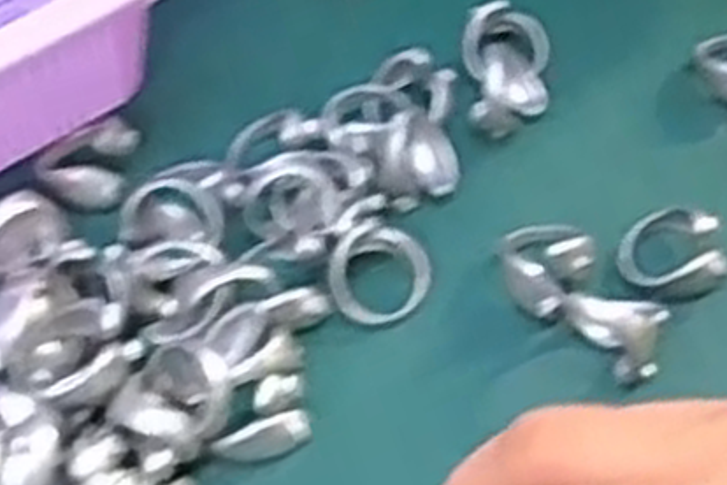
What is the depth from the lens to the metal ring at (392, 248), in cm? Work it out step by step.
Edge pixels: (325, 275), (432, 275)
True span parallel to the image plane ≈ 2.8 cm
Apparent span = 432 - 325 = 107 px
Focal length ≈ 1370 px
Depth = focal length × true span / apparent span = 1370 × 2.8 / 107 = 35.9 cm
